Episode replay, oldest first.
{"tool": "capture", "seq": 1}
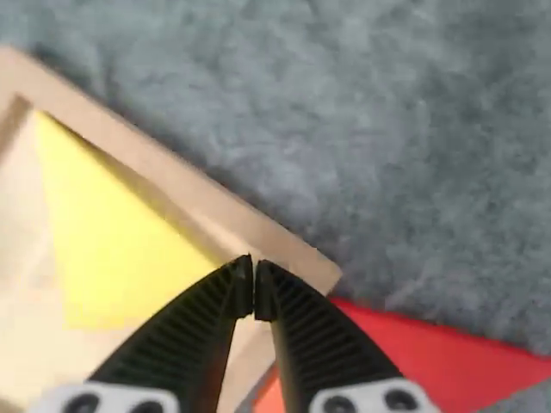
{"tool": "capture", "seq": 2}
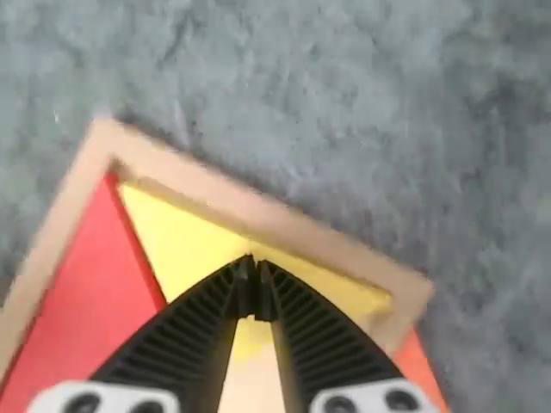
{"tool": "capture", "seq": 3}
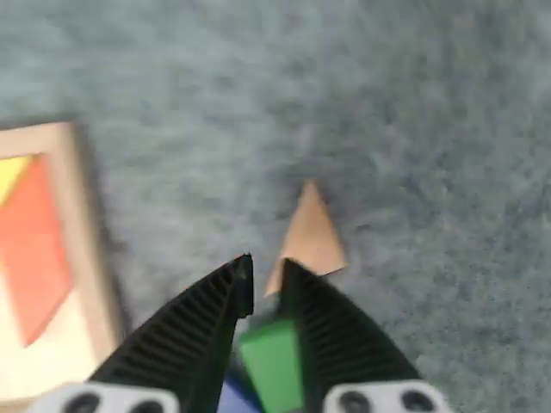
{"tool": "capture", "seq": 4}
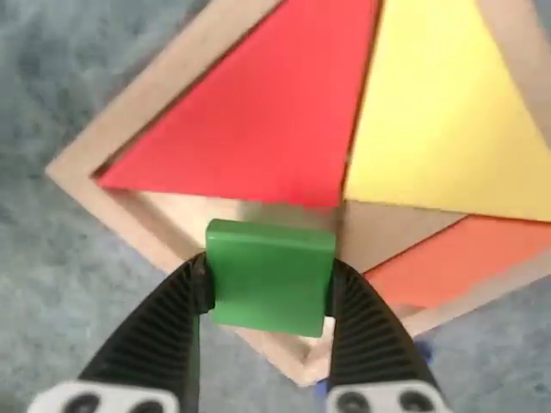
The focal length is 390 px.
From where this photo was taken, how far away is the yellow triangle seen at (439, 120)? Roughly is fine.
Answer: 0.10 meters
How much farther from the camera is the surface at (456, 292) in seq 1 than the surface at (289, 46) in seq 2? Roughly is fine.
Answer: 0.02 meters
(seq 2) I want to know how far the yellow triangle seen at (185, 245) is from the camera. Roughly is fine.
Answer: 0.13 meters
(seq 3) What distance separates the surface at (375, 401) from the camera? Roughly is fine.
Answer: 0.07 meters
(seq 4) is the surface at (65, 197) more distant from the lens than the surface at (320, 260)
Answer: yes
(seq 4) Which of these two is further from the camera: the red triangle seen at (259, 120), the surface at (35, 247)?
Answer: the surface at (35, 247)
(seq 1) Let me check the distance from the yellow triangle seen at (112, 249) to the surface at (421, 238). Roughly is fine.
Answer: 0.11 meters
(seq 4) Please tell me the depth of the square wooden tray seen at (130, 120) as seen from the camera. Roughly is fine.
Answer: 0.11 meters
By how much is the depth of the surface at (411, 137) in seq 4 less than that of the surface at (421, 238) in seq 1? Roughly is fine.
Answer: 0.04 meters
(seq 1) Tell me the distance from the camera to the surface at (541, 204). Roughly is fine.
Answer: 0.14 meters
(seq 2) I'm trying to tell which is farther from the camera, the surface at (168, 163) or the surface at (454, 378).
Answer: the surface at (454, 378)
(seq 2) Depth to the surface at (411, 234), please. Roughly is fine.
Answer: 0.14 meters
